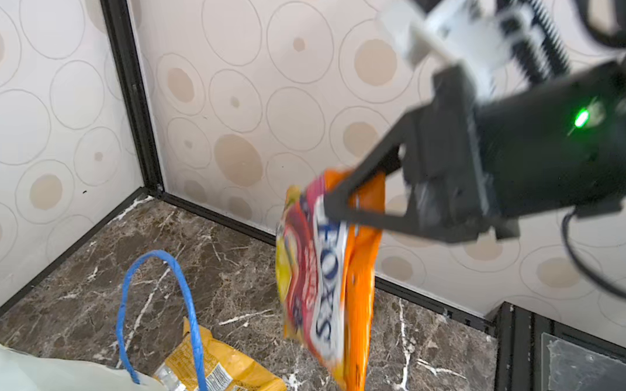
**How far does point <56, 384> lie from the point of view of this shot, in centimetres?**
27.9 cm

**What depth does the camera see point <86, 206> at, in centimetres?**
72.0 cm

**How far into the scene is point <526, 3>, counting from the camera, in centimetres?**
21.7 cm

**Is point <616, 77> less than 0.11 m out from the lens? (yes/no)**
No

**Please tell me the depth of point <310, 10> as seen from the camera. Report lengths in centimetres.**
54.8 cm

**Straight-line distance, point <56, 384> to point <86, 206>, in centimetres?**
51.1 cm

